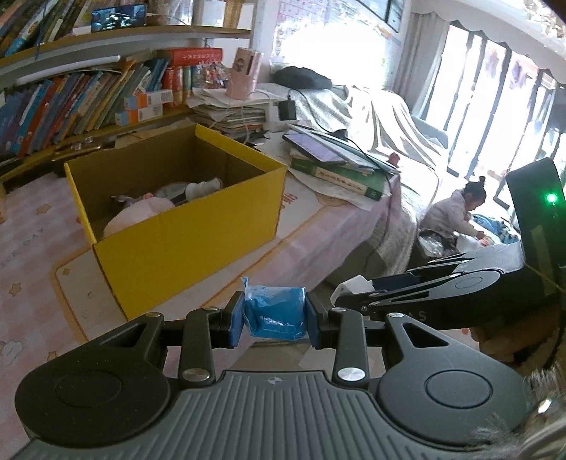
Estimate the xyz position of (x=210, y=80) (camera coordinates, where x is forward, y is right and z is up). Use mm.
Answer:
(756, -210, 516)

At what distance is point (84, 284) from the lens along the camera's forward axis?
272 millimetres

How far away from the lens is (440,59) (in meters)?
2.468

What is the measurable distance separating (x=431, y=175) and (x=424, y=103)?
2.000m

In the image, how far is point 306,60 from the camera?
1427 millimetres

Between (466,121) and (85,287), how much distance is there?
4229 mm

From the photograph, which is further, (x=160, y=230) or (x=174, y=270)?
(x=174, y=270)

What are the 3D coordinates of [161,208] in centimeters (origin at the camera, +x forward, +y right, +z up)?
(27.2, -12.3, 3.0)

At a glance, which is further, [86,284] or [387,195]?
[387,195]

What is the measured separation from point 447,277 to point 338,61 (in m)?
2.078

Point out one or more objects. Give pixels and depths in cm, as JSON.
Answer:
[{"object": "blue tissue packet", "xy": [275, 312], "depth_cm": 13.1}]

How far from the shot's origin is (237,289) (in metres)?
0.311

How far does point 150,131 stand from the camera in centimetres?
66.0

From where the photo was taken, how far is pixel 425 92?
2.801 m

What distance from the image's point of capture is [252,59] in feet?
2.090

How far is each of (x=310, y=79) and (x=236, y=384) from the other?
1468 millimetres

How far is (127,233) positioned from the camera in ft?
0.655

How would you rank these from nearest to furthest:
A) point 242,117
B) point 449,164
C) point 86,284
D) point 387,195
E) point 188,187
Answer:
point 86,284 < point 188,187 < point 387,195 < point 242,117 < point 449,164
